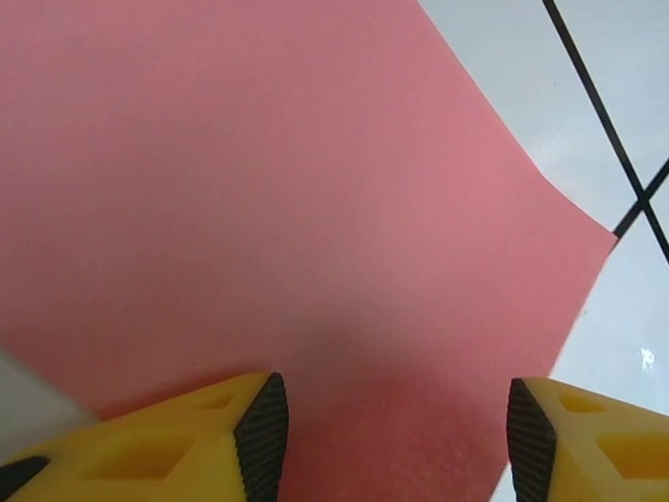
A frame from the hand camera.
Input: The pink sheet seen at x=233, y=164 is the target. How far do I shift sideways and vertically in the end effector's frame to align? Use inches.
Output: Left by 1.1in, up by 1.5in
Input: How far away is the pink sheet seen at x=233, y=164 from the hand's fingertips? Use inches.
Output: Approx. 2.0in
